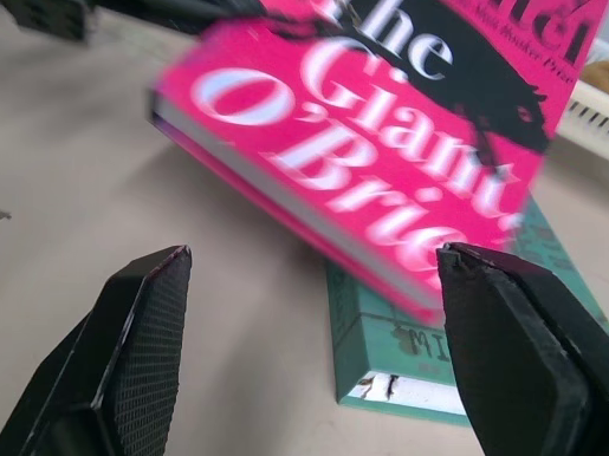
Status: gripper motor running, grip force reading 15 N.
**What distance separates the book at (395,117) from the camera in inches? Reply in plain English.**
Along the camera's viewing axis, the book at (395,117) is 8.1 inches out.

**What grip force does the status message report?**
15 N

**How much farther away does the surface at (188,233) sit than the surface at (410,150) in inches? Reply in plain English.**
Relative to the camera, the surface at (188,233) is deeper than the surface at (410,150) by 1.7 inches.

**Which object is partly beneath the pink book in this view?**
The green book

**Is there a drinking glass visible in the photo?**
No, there is no drinking glass visible.

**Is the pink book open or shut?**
The pink book is shut.

